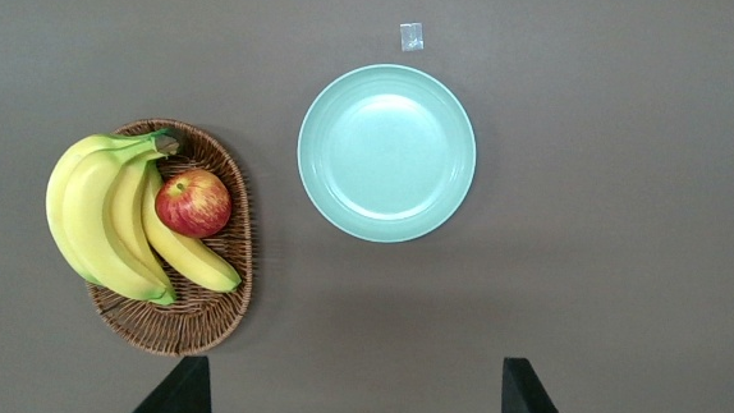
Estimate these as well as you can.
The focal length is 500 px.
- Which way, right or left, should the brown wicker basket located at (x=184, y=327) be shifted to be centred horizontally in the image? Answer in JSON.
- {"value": "right"}
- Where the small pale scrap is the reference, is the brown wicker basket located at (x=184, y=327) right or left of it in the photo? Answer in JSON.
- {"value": "left"}
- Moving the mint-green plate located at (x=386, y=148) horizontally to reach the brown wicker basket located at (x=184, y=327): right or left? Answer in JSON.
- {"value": "left"}
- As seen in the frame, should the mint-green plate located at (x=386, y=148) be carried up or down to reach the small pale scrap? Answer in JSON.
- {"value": "up"}
